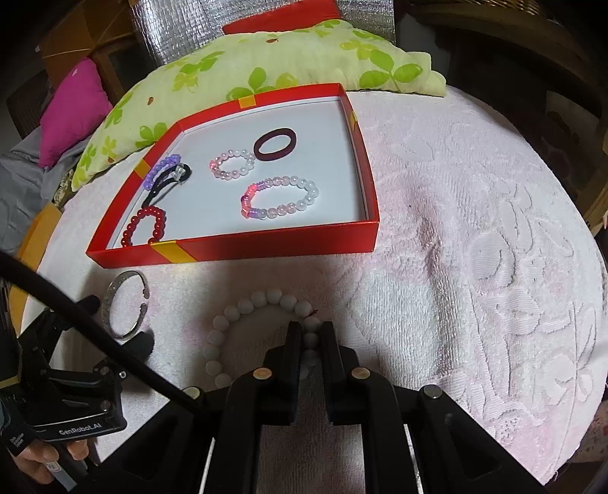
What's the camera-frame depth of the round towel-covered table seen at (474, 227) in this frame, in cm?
14.7 centimetres.

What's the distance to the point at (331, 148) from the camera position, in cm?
20.4 centimetres.

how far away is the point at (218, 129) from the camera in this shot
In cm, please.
27.1 centimetres.

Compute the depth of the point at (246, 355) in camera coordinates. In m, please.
0.123 metres.

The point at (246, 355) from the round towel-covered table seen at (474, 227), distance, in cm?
18.6 centimetres.

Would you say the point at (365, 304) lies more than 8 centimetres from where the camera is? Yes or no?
Yes.

